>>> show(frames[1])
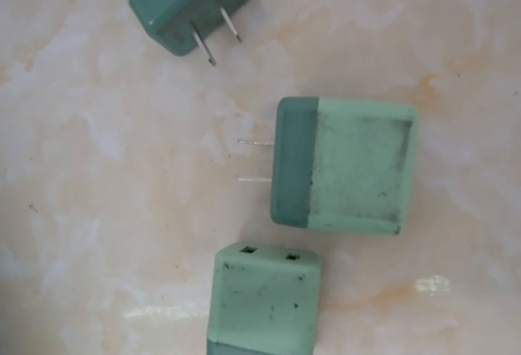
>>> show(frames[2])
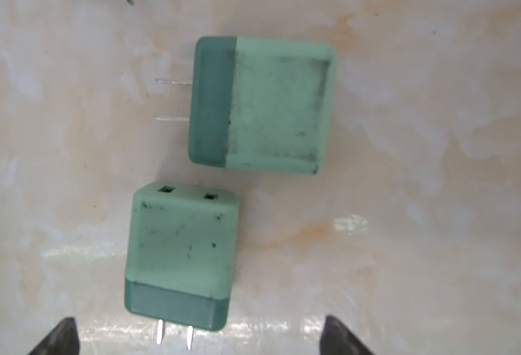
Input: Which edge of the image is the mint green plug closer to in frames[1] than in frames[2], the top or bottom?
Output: Bottom.
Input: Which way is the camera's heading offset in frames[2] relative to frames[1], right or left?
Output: Right.
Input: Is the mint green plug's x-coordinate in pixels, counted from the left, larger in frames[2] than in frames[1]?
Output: No.
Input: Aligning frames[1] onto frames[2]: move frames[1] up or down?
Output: Up.
